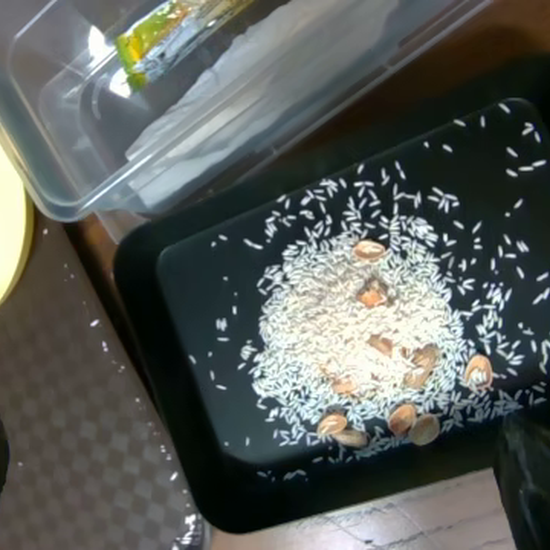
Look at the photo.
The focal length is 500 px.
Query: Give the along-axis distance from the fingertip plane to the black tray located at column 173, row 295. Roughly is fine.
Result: Something like 22 cm.
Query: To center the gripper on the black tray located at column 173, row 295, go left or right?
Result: Left, no doubt.
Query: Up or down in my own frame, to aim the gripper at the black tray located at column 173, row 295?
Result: Go down.
